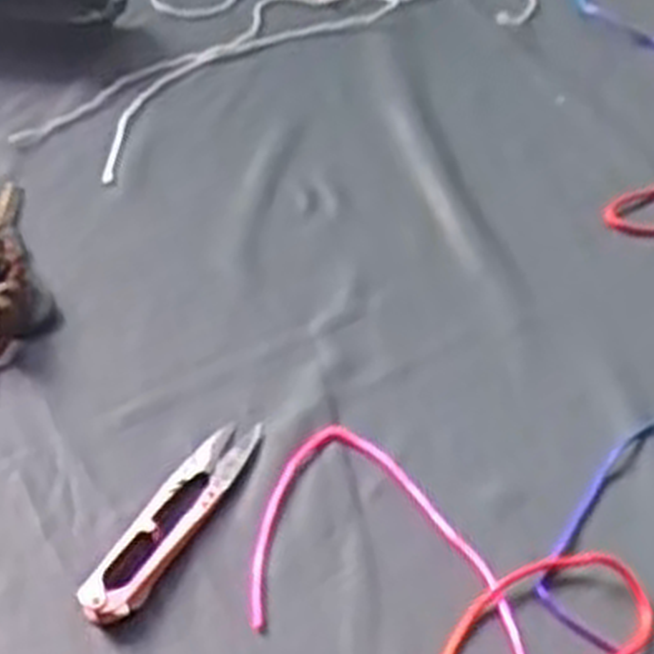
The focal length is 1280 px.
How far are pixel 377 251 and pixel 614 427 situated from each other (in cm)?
14.5

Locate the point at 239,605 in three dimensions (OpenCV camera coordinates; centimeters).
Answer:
(-3.1, 9.8, 44.5)

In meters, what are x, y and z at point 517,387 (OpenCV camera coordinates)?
(0.077, 0.025, 0.526)

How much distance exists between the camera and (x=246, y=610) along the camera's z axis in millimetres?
443

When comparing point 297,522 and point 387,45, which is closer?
point 297,522

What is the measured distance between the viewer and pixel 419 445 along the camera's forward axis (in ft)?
1.652

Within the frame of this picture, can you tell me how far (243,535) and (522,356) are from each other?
14.7cm

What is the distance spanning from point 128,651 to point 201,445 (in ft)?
0.314

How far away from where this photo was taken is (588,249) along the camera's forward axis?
58.9 cm

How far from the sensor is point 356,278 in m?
0.579

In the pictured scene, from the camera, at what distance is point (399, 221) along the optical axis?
60.6 centimetres

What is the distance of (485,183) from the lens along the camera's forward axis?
62.6cm

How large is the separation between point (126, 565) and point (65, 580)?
2.4 cm

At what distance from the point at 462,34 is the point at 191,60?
149mm

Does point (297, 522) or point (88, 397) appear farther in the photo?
point (88, 397)

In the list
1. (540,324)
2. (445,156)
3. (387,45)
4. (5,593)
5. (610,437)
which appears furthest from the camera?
(387,45)

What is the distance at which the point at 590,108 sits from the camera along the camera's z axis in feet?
2.202

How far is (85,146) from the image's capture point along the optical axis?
0.672m

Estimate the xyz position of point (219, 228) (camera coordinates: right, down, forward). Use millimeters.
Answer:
(-50, -46, 606)

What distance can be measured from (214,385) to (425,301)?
0.334 ft

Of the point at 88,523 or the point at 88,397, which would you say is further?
the point at 88,397

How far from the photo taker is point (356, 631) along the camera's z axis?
44.1 cm

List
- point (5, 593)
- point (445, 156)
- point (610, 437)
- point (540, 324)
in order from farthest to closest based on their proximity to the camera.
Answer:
point (445, 156)
point (540, 324)
point (610, 437)
point (5, 593)
